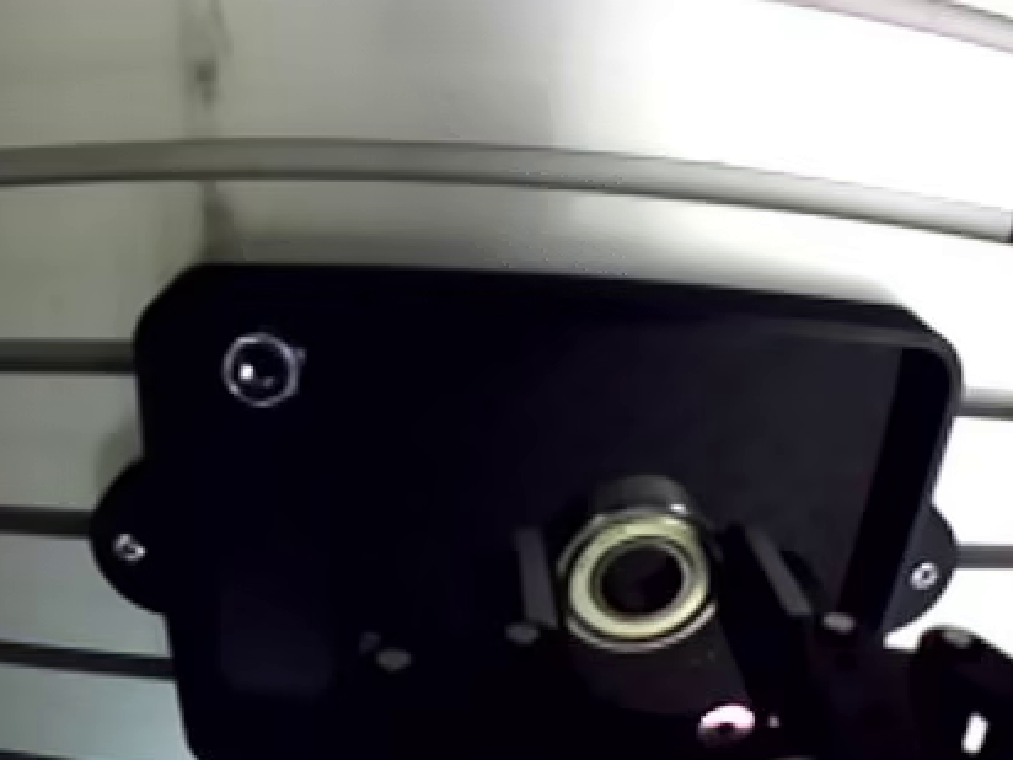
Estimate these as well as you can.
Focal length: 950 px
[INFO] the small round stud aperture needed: 1.8 cm
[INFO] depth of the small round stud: 21.3 cm
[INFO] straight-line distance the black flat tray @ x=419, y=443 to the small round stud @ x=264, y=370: 4.1 cm
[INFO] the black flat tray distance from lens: 22.5 cm
